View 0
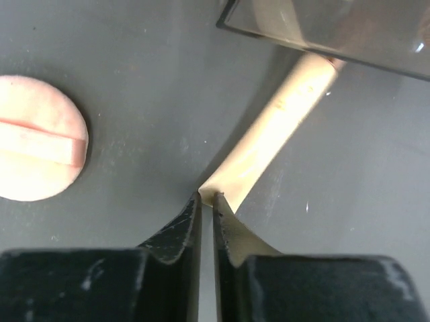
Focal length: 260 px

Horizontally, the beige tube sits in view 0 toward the right.
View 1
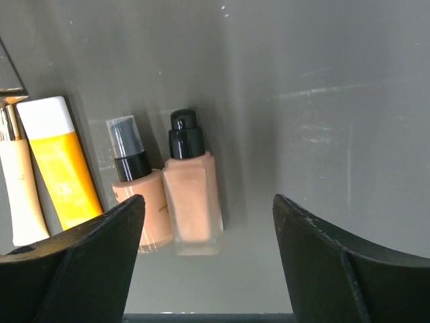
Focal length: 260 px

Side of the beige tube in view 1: left.
